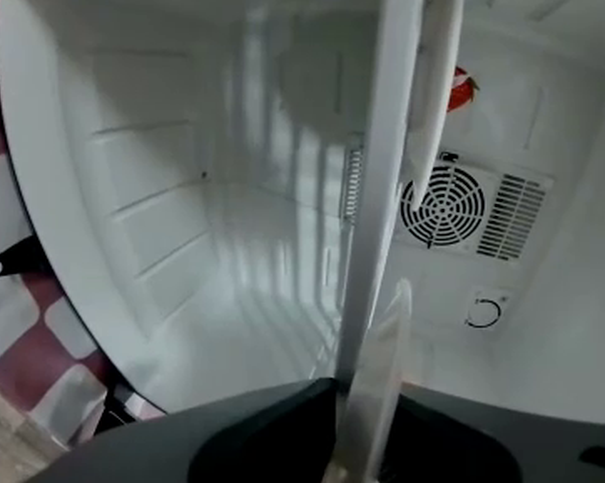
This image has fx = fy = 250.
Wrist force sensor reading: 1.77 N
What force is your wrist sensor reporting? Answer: My wrist force sensor is reporting 1.77 N.
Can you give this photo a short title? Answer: Inside a white appliance
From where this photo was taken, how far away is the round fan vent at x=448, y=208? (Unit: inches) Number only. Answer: 8.3
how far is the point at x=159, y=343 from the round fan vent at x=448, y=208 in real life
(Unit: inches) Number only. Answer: 12.7
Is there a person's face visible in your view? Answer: No, I can't see a face anywhere in the view.
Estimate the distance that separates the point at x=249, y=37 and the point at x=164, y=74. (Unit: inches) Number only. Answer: 3.5
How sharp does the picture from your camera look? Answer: It looks rather soft and slightly blurry, with little fine detail.
